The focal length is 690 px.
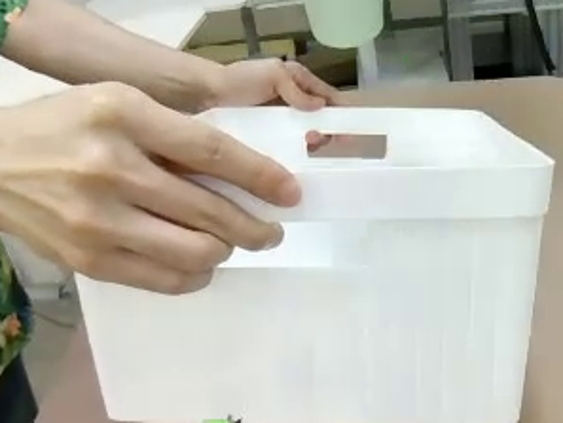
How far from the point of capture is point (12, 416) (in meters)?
0.916

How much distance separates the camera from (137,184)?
0.269 m

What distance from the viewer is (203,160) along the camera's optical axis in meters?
0.277

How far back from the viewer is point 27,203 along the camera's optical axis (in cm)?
27.6

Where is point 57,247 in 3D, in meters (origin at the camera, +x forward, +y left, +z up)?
(0.277, 0.094, -0.015)

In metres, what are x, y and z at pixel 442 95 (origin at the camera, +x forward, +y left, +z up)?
(1.004, -0.240, 0.175)

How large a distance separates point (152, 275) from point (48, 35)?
50.0 cm

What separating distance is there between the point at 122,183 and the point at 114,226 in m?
0.018

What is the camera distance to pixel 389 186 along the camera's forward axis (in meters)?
0.309

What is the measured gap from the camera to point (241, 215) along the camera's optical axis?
0.291 m

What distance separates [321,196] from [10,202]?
0.454ft

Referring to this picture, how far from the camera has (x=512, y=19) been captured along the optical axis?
2.508 meters

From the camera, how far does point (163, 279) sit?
285mm

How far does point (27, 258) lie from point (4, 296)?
159.5cm

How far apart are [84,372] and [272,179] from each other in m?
0.463

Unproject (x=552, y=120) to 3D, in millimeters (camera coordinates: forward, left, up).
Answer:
(887, -370, 127)

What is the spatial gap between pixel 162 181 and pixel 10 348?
67.7cm

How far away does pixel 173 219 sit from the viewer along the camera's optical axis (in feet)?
0.922
